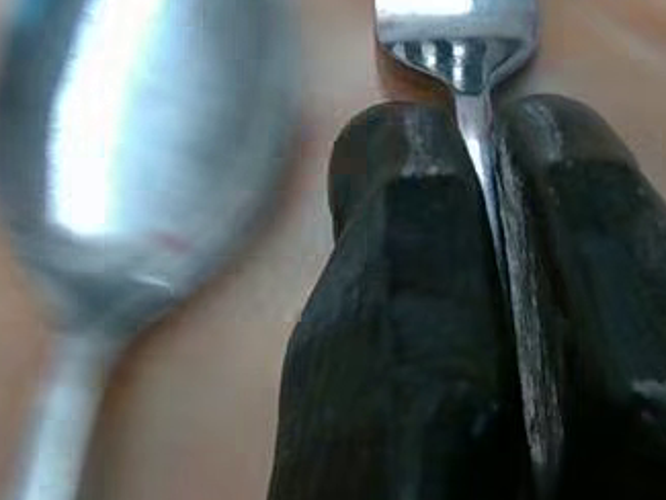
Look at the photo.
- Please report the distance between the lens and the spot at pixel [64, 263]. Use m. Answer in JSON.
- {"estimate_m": 0.095}
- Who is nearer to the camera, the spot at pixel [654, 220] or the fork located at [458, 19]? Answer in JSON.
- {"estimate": "spot at pixel [654, 220]"}
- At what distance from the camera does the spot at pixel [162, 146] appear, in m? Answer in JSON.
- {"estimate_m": 0.098}
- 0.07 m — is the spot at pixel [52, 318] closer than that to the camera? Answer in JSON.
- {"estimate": false}
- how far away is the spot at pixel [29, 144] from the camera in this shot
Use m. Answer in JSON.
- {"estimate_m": 0.100}
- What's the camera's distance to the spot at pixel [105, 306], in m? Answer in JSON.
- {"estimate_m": 0.094}
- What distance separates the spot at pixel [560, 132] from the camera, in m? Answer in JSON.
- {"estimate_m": 0.094}
